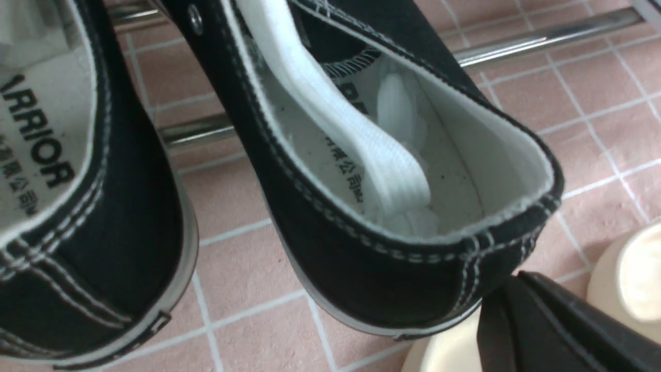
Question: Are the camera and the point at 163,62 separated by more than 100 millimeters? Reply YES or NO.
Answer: YES.

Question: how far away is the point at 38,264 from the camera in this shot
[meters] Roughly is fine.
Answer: 0.08

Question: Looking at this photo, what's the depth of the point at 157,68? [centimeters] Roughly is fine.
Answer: 25

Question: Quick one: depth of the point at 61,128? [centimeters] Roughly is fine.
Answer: 14

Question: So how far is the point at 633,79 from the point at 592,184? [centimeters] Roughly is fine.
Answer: 9

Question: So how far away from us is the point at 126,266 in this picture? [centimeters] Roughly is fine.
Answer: 10

